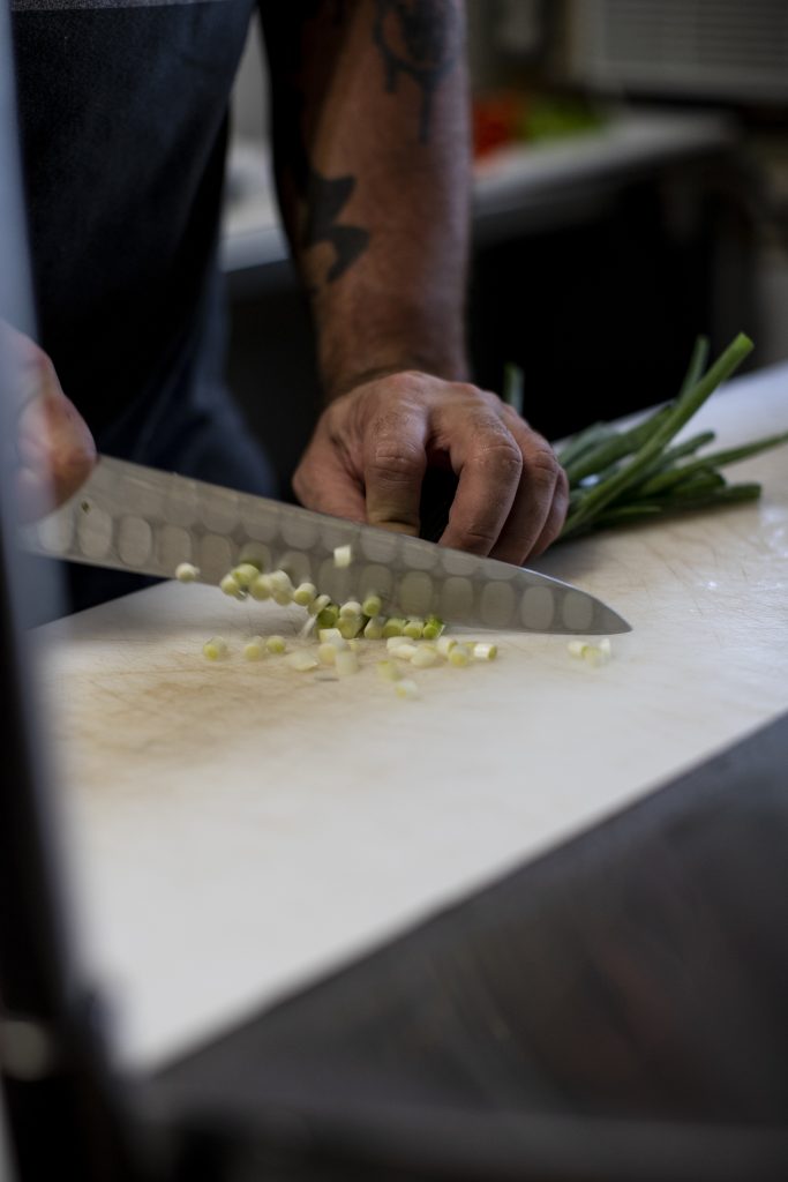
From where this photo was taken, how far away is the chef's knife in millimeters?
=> 710
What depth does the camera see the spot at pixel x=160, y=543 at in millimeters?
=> 704
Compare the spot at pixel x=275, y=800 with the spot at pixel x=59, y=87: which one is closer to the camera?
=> spot at pixel x=275, y=800
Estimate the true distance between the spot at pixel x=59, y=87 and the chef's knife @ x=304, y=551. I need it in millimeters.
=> 224
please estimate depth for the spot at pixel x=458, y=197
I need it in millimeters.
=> 925
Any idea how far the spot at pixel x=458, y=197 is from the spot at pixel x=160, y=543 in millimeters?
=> 295
